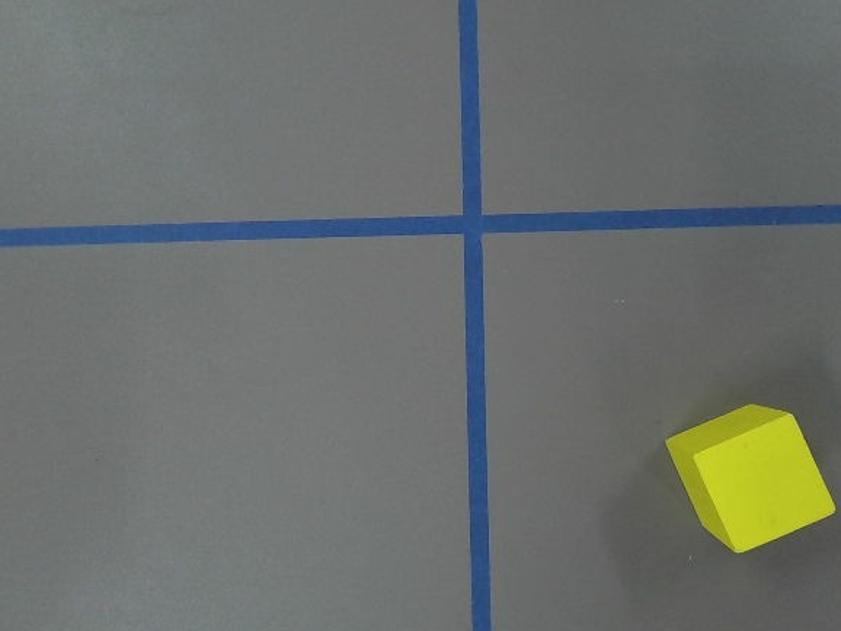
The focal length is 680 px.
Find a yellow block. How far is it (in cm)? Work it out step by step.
Position in the image: (745, 465)
Endpoints: (724, 415), (777, 536)
Span in the image = sqrt((777 - 724)^2 + (536 - 415)^2) = 132 px
Physical span ≈ 6.2 cm
Depth = focal length * physical span / span in the image = 680 * 6.2 / 132 = 31.9 cm
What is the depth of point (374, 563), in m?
0.36
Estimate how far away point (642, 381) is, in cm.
35.7
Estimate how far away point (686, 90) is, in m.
0.36
